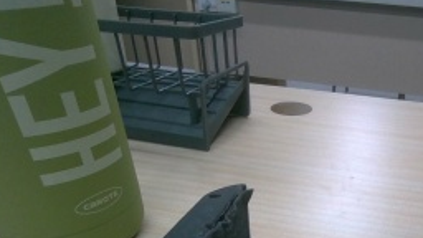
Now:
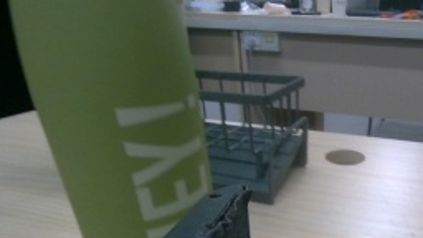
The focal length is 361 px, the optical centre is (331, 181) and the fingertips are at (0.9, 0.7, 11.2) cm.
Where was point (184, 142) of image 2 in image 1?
[71, 48]
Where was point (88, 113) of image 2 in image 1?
out of view
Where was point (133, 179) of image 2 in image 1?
[1, 84]
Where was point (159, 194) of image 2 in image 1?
[41, 105]
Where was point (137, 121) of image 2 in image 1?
out of view
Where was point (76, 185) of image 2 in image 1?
out of view
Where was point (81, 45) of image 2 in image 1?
out of view
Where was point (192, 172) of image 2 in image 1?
[85, 86]
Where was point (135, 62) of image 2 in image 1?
out of view
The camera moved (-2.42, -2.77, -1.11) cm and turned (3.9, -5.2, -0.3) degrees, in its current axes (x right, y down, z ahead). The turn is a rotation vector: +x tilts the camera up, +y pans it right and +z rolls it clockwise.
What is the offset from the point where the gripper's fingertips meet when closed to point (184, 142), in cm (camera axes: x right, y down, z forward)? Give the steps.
Match in image 1: (71, 48)
Lens distortion: small
Without the rotation = (71, 48) rotated by (-3.9, 5.2, 0.3) degrees = (123, 81)
Shift in x = 123 − 184 = -61 px
Pixels from centre = 123 − 331 = -208 px
Depth = (focal length × move right − pixels from centre × move ahead) / shift = (361 × (-2.42) − (-208) × (-1.11)) / (-61) = (-873.62 − 230.88) / (-61) = -1104.5 / (-61) = 18.1 cm
Right of the camera = (x − centre x) × depth / focal length = (184 − 331) × 18.1 / 361 = -7.4 cm
Down from the camera = (y − centre y) × depth / focal length = (142 − 181) × 18.1 / 361 = -2.0 cm
Offset = (right, down, depth) − fingertips = (-7.4, -2.0, 18.1) − (0.9, 0.7, 11.2) = (-8.3, -2.7, 6.9) cm
Between the fingers? no
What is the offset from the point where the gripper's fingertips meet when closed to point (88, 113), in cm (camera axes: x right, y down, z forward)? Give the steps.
Match in image 1: out of view, so can't triangulate
Depth ≈ 14.8 cm
Right of the camera = (x − centre x) × depth / focal length = (88 − 331) × 14.8 / 361 = -10.0 cm
Down from the camera = (y − centre y) × depth / focal length = (113 − 181) × 14.8 / 361 = -2.8 cm
Offset = (right, down, depth) − fingertips = (-10.0, -2.8, 14.8) − (0.9, 0.7, 11.2) = (-10.9, -3.5, 3.6) cm
Between the fingers? no
